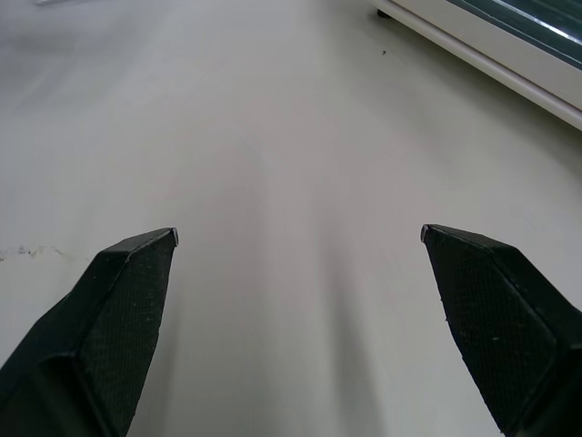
Find out if pixel [410, 381] is farther than 70 mm from the camera

Yes

How far apart, point to point, are pixel [279, 351] and pixel [233, 306]? Answer in mm. Leave out the unit.

30

Ranking pixel [449, 29] and pixel [267, 402] by distance from the camera, which comes out farther?

pixel [449, 29]

How far does the camera sit from pixel [125, 275]? Answer in mm. Leave out the unit.

70

how far away is pixel [125, 275] from pixel [410, 381]
Answer in mm. Leave out the unit.

118

For this image, determine the depth of pixel [233, 306]. Answer in mm. Leave out the unit.

164

